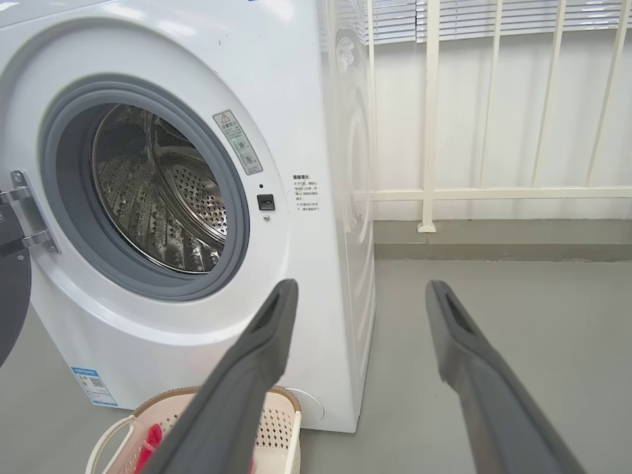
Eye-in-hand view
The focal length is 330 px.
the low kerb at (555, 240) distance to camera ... 113.1 cm
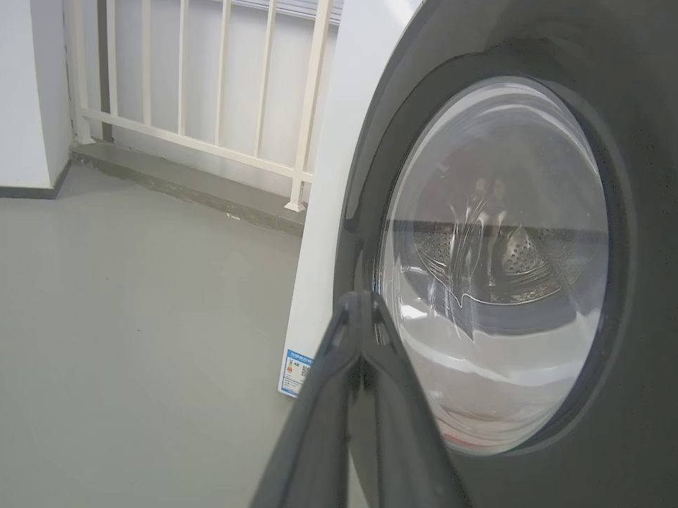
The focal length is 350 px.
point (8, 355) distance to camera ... 61.5 cm
